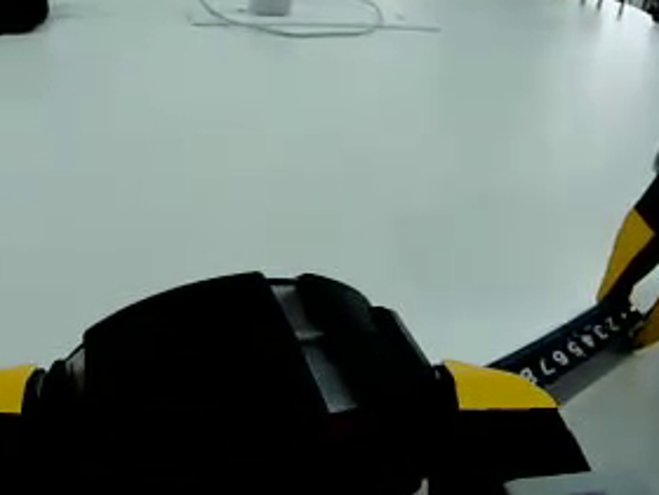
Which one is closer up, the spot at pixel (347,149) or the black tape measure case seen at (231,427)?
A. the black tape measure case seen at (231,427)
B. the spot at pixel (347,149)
A.
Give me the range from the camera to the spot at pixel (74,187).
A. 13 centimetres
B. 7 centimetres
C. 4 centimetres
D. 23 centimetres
D.
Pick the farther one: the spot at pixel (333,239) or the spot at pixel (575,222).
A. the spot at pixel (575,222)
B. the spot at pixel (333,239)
A.
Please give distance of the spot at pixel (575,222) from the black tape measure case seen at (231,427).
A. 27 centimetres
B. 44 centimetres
A.
